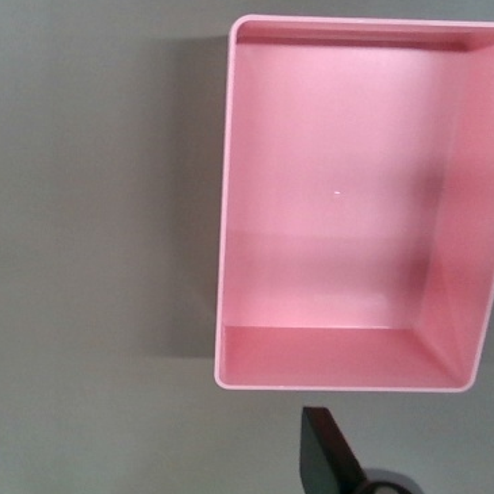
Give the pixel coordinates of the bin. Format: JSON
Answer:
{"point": [490, 196]}
